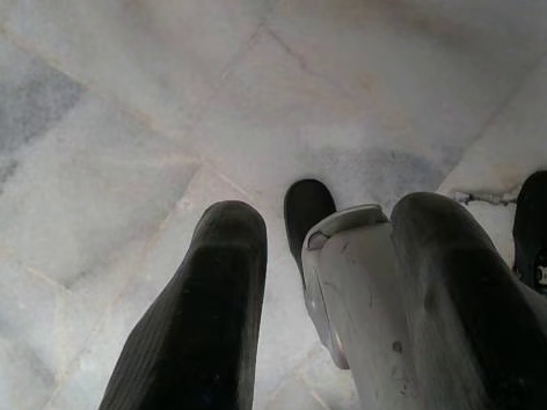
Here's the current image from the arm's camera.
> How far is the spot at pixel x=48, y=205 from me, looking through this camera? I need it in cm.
Roughly 63 centimeters
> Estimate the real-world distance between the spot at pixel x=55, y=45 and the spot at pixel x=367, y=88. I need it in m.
Roughly 0.40 meters
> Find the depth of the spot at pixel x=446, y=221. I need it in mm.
Roughly 84 millimeters
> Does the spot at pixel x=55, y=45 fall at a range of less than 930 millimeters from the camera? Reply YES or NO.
YES
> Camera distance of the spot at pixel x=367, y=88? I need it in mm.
Roughly 605 millimeters
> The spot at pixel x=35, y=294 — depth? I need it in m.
Roughly 0.65 meters
